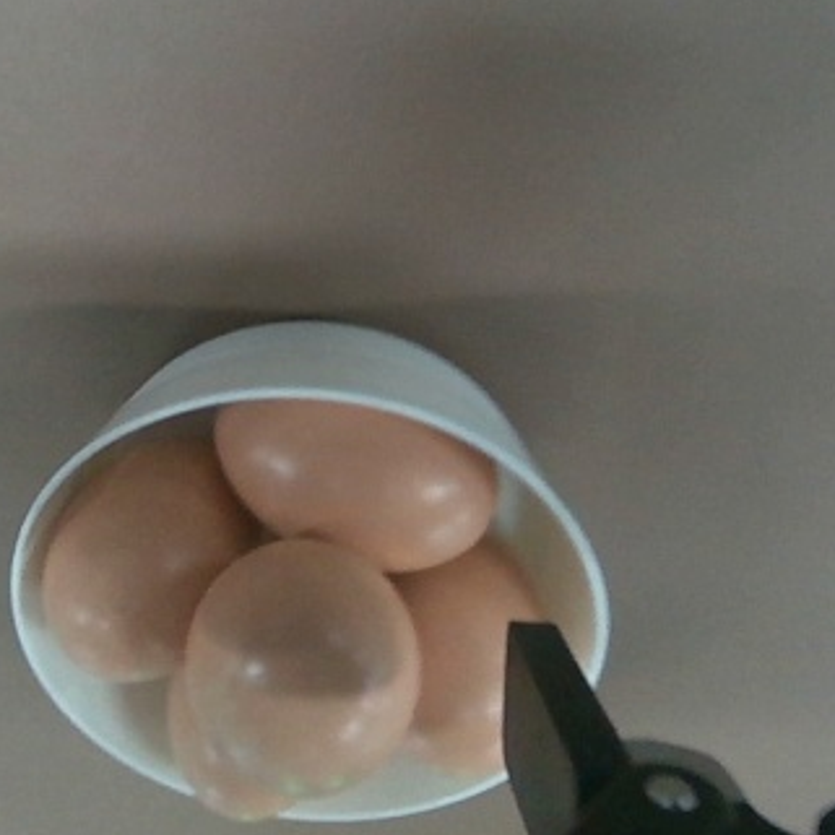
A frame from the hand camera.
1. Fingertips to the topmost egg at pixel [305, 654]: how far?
My estimate: 1 inch.
